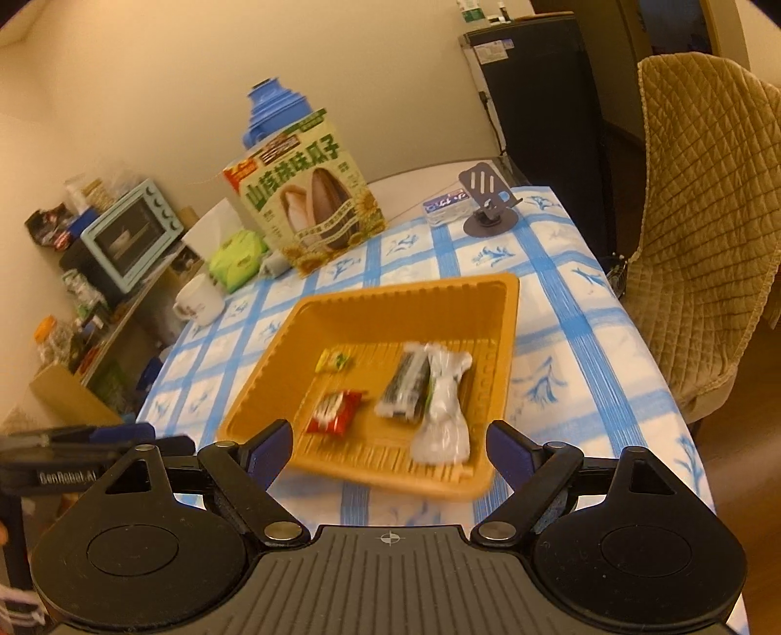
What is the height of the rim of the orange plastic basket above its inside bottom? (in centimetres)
About 6.4cm.
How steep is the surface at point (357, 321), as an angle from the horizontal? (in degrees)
About 75 degrees.
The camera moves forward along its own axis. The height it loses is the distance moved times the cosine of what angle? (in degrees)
About 54 degrees.
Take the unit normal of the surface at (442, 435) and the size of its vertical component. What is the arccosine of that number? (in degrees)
About 8 degrees.
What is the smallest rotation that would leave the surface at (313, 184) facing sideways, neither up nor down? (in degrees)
About 0 degrees.
